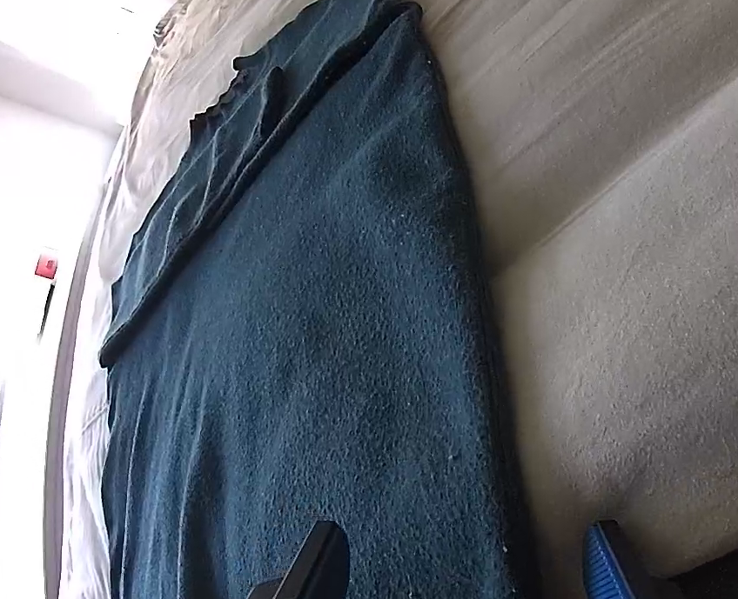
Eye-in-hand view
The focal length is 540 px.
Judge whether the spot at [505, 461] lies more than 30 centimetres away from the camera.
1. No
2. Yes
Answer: 1
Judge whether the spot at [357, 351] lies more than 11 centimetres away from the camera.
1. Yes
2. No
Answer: 1
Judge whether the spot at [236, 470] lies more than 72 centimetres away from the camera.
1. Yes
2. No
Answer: 2
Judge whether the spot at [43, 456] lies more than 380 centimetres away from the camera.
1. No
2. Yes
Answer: 1
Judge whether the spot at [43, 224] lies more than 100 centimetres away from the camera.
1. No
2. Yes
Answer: 2
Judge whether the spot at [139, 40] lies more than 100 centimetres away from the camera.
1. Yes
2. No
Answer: 1
